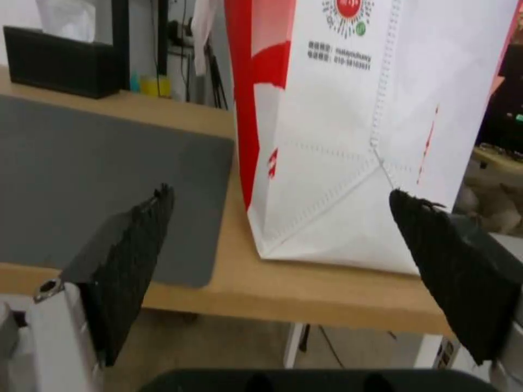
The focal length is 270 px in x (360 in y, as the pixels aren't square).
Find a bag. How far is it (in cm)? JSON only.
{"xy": [362, 94], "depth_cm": 23.3}
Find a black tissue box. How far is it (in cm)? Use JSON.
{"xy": [44, 60], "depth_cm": 61.2}
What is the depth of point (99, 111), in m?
0.579
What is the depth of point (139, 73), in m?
1.065
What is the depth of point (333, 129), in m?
0.240
